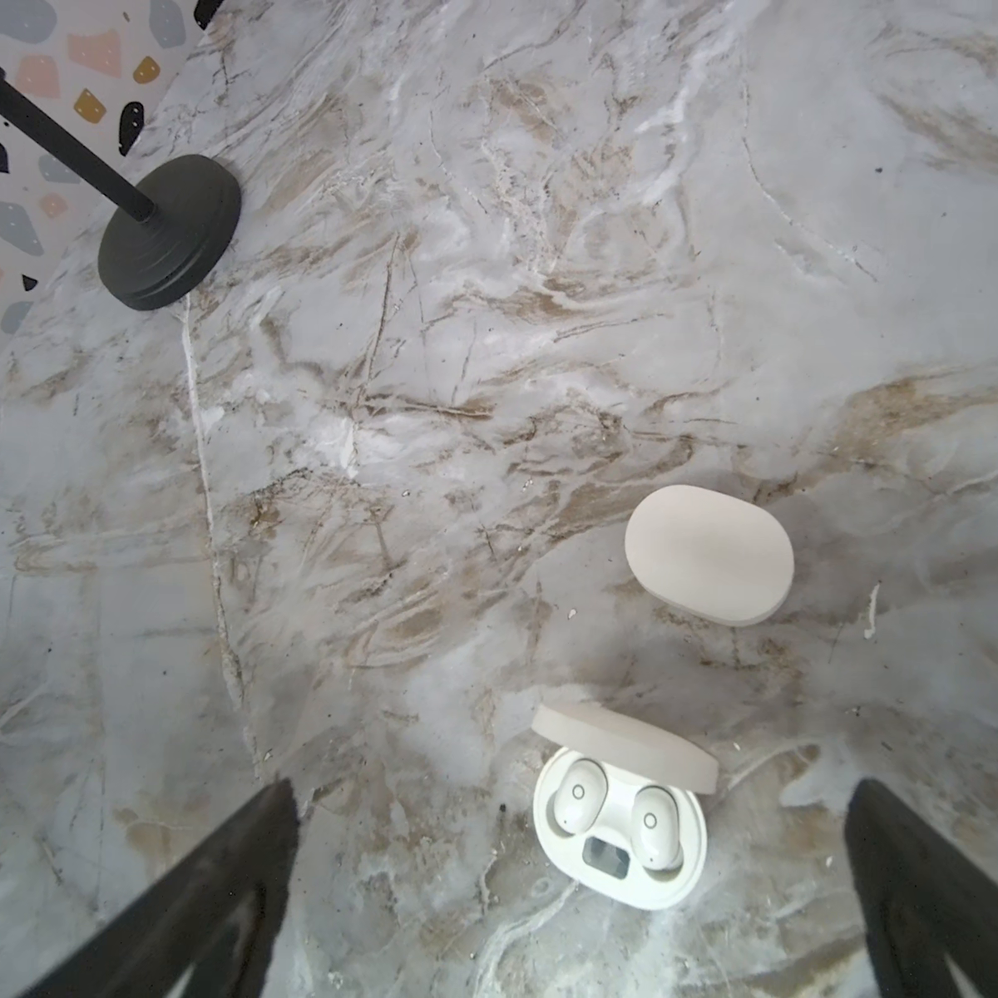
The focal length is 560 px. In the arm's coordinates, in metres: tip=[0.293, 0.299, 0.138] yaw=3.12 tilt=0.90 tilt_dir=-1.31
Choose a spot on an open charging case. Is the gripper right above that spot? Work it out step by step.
Open charging case: at (691, 857)
Going straight down, the gripper lands at: (648, 782)
Offset right in the image ≈ 0.004 m
Offset up in the image ≈ -0.022 m
Image right, in the arm's axes = (cos(yaw), sin(yaw)) = (cos(3.12), sin(3.12)) = (-1.000, 0.022)
Image up, in the arm's axes = (-sin(yaw), cos(yaw)) = (-0.022, -1.000)
Move = offset right × image right + offset up × image up = 0.004 × (-1.000, 0.022) + (-0.022) × (-0.022, -1.000) = (-0.004, 0.022) m
Target = tip + move = (0.293, 0.299) + (-0.004, 0.022) = (0.289, 0.321) m
Length of the move = √((-0.004)² + 0.022²) = 0.022 m
Lined up (within 0.02 m)? 0.022 ≥ 0.02, so no
